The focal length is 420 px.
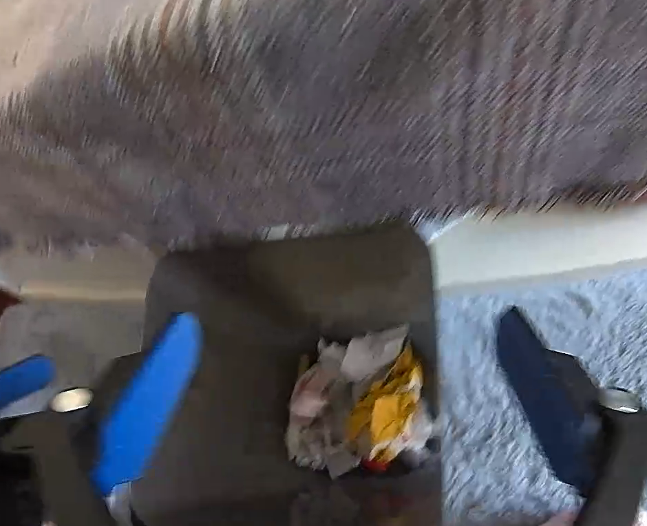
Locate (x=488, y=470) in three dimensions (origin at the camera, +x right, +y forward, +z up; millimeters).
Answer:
(160, 366, -213)

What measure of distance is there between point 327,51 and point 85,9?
143mm

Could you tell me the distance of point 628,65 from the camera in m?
0.115

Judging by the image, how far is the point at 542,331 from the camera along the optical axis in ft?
1.299

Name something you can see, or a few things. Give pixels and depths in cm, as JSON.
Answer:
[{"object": "white bench", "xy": [617, 232], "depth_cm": 34.1}]

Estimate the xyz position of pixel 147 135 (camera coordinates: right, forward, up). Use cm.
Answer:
(-7.9, 17.0, 5.4)

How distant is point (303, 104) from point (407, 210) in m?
0.096

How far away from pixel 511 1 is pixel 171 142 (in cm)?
14.7

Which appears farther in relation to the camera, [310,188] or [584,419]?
[310,188]

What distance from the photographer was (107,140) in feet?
0.569

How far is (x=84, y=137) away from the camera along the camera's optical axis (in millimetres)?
172

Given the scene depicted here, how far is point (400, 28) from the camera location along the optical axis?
0.114 metres

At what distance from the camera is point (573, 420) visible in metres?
0.074

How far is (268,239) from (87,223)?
0.425ft

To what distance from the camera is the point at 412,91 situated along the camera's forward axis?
0.140m

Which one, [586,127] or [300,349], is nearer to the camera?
[586,127]

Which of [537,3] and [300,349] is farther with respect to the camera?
[300,349]

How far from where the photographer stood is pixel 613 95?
0.427ft
